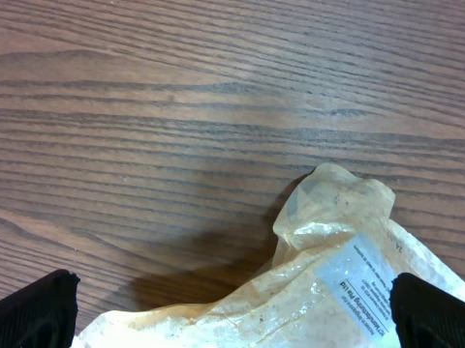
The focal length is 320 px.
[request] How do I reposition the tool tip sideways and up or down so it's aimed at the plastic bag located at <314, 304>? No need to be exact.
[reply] right by 34 mm, down by 47 mm
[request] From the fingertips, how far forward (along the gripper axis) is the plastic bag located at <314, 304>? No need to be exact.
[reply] 37 mm
